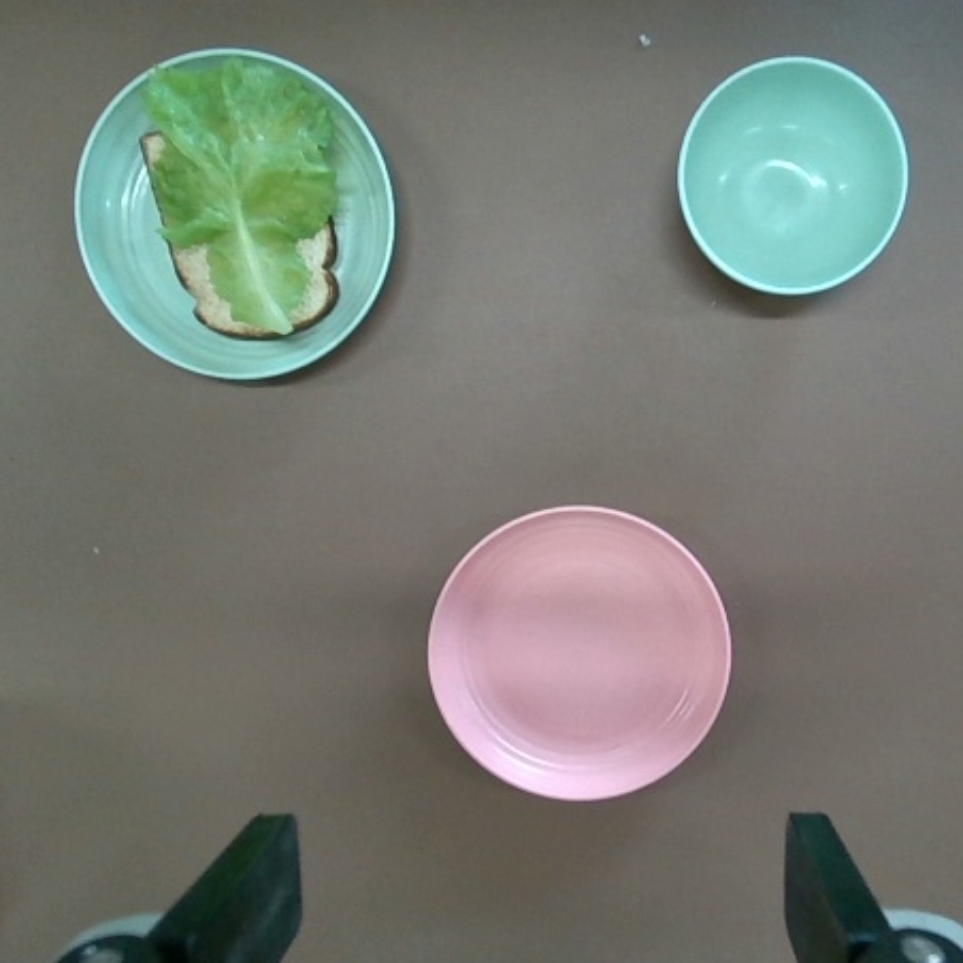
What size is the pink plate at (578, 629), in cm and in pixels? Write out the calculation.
True size ≈ 19.7 cm
Edge pixels: (429, 653), (729, 653)
Apparent size = 729 - 429 = 300 px
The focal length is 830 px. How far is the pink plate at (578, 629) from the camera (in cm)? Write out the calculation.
Distance from the camera = focal length × true size / apparent size = 830 × 19.7 / 300 = 54.5 cm
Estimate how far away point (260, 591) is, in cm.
55.6
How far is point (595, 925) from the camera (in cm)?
58.5
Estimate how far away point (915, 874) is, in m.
0.58
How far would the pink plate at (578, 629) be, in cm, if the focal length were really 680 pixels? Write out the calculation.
Distance from the camera = focal length × true size / apparent size = 680 × 19.7 / 300 = 44.7 cm
